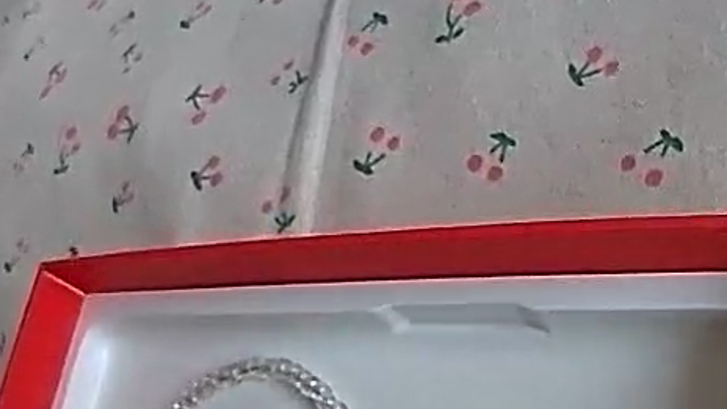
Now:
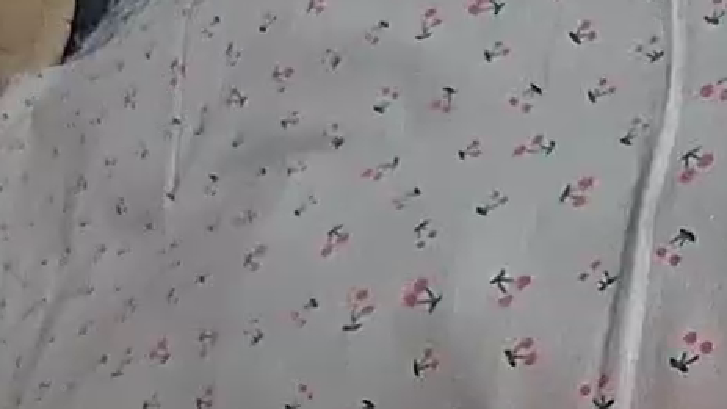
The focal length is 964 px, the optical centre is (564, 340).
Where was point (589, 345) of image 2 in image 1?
[274, 155]
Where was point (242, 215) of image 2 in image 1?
out of view
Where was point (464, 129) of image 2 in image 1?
out of view
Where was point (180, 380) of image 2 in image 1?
out of view
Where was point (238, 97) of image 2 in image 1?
out of view
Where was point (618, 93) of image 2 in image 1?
out of view
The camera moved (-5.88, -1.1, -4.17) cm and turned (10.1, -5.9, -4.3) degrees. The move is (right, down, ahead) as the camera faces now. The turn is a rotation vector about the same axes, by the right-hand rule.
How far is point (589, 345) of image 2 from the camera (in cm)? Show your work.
Match in image 1: (274, 155)
Lens distortion: too large to triangulate
Depth ≈ 30.6 cm
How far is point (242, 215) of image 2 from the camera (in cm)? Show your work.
Match in image 1: out of view, so can't triangulate
Depth ≈ 45.5 cm
